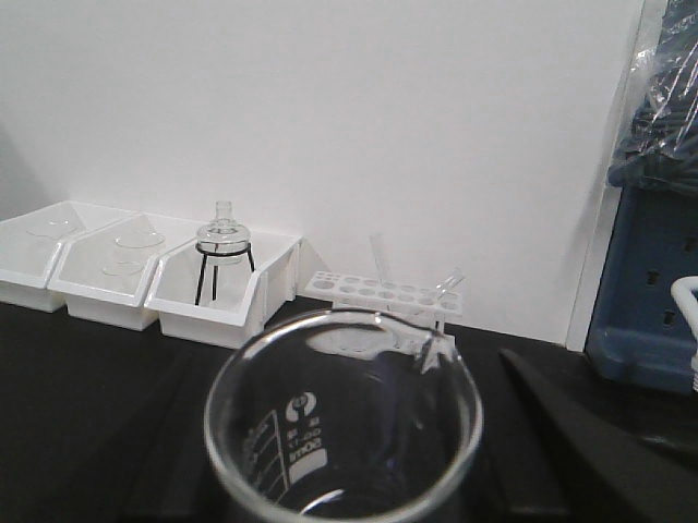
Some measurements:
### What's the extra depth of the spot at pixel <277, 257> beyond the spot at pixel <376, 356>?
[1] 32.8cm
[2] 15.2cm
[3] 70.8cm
3

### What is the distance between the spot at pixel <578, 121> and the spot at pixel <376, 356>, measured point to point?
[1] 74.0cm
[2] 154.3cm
1

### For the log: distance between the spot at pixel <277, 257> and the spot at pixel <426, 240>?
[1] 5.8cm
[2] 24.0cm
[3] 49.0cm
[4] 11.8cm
2

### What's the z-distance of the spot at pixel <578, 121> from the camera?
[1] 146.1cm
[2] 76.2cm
2

